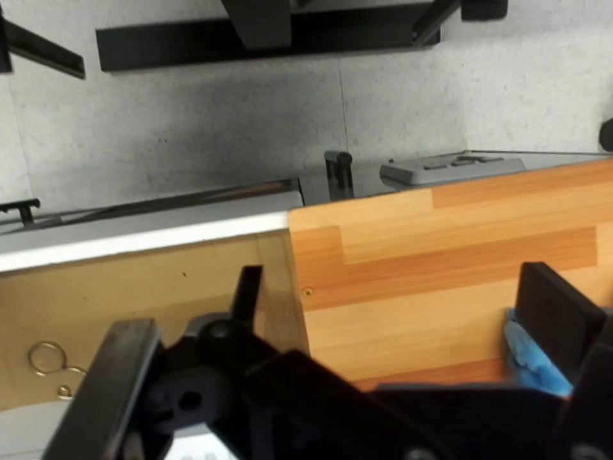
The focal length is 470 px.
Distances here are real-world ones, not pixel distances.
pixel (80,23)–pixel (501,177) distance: 0.796 metres
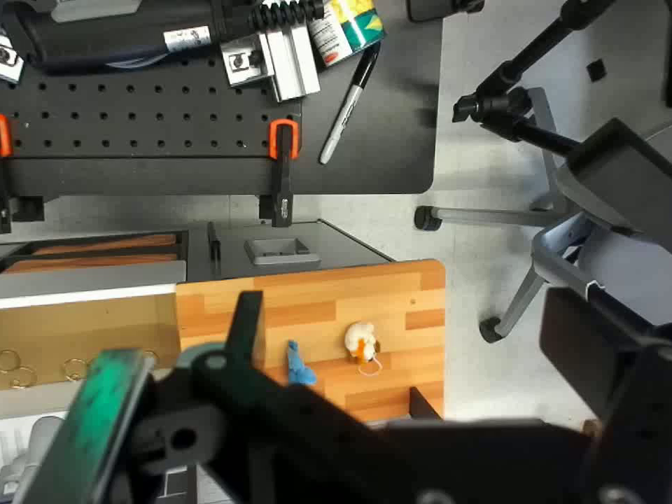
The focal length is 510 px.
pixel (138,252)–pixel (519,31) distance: 0.984 metres
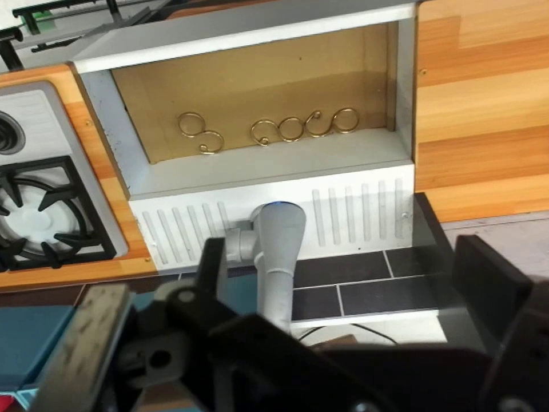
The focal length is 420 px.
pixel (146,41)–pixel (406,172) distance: 0.307 metres
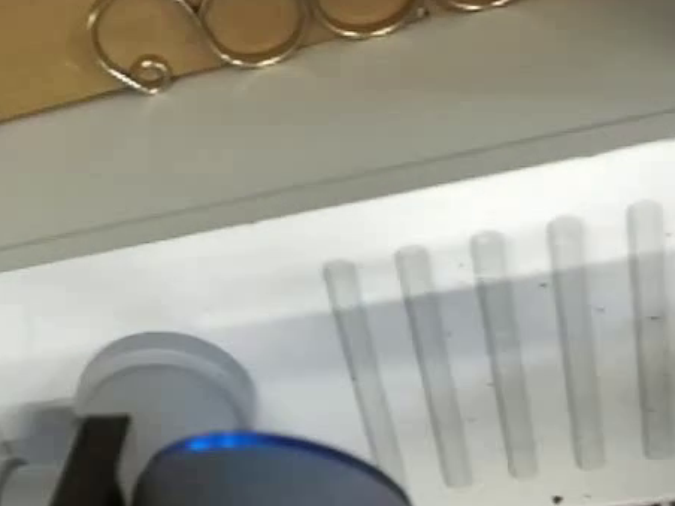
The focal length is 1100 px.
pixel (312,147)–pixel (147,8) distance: 0.083 metres
